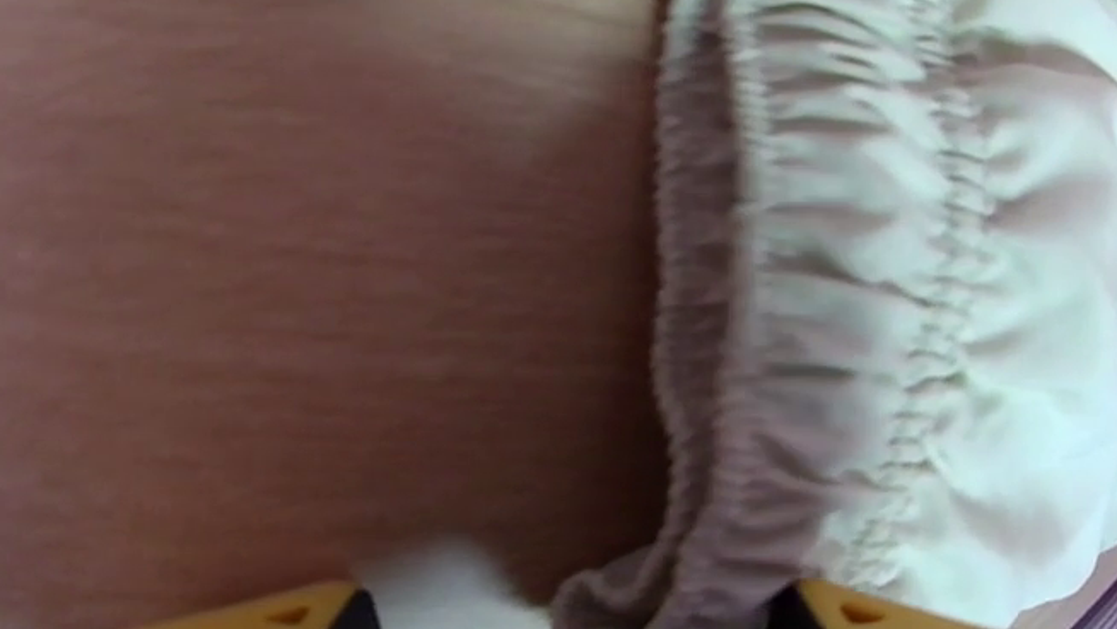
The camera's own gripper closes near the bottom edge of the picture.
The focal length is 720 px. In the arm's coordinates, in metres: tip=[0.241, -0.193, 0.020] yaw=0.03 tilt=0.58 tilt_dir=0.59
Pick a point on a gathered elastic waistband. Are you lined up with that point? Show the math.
Gathered elastic waistband: pixel (827, 245)
Going straight down, the gripper lands at: (533, 567)
Gap right in the picture ≈ 0.037 m
Gap up in the picture ≈ 0.049 m
Picture right, in the arm's axes = (cos(yaw), sin(yaw)) = (cos(0.03), sin(0.03)) = (1.000, 0.030)
Picture up, in the arm's axes = (-sin(yaw), cos(yaw)) = (-0.030, 1.000)
Move = gap right · picture right + gap up · picture up = 0.037 · (1.000, 0.030) + 0.049 · (-0.030, 1.000) = (0.036, 0.050) m
Target = tip + move = (0.241, -0.193) + (0.036, 0.050) = (0.277, -0.143) m
Distance to move = √(0.036² + 0.050²) = 0.062 m
Lined up (within 0.02 m)? 0.062 ≥ 0.02, so no
